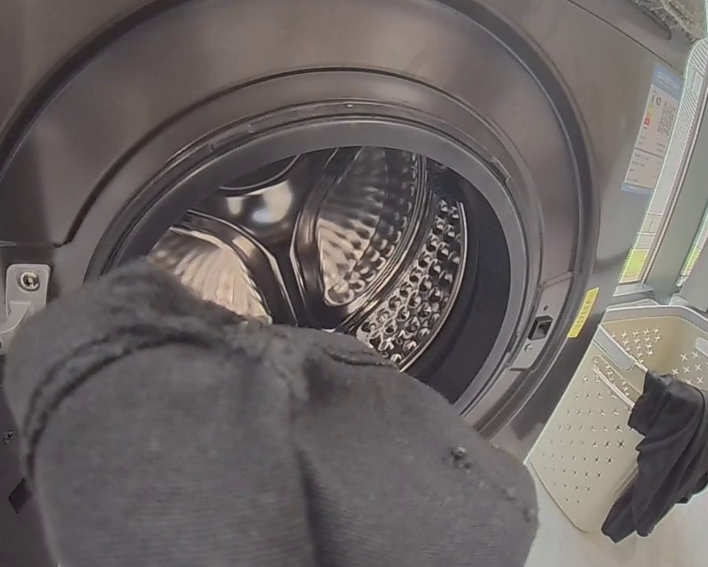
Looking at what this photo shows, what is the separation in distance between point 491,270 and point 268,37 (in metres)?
0.239

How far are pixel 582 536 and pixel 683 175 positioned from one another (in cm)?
160.0

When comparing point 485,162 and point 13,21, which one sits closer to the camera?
point 13,21

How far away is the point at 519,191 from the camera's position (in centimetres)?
25.8

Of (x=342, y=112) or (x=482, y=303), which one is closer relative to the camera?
(x=342, y=112)

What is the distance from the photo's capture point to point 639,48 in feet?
0.747

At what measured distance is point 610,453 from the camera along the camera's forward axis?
578 mm

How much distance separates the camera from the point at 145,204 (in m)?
0.173

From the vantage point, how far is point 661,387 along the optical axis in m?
0.486

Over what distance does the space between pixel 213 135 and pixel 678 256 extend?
2104 mm

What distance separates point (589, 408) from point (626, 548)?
312 mm

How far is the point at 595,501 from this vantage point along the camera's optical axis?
1.987 feet

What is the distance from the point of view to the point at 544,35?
19.6 cm

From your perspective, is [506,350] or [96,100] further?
[506,350]

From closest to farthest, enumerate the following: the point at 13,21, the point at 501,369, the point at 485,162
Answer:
the point at 13,21
the point at 485,162
the point at 501,369

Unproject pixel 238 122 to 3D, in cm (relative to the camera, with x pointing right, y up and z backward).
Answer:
(-5.4, 7.5, -17.2)

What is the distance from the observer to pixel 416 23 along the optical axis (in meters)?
0.177

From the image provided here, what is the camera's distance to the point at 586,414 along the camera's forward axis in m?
0.632

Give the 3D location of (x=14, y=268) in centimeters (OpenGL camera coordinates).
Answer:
(-17.1, 0.3, -16.2)

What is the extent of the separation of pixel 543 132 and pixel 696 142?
1857 millimetres

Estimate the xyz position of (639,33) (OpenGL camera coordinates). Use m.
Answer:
(0.215, 0.176, -0.221)

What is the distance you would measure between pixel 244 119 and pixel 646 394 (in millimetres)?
630

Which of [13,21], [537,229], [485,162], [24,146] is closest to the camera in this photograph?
[13,21]
